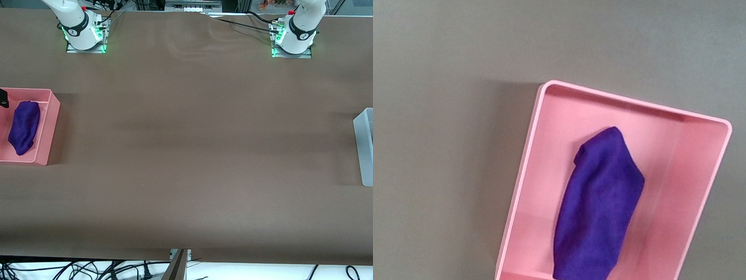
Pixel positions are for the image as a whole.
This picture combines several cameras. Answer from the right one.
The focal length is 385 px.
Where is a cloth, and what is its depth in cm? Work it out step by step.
Location: (598, 207)
Endpoints: (564, 196), (631, 217)
Apparent size = √((631 − 564)² + (217 − 196)²) = 70 px
Real size ≈ 10.6 cm
Distance from the camera = focal length × real size / apparent size = 385 × 10.6 / 70 = 58.3 cm
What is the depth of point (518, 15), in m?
0.514
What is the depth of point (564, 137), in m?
0.559
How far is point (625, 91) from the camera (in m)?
0.547
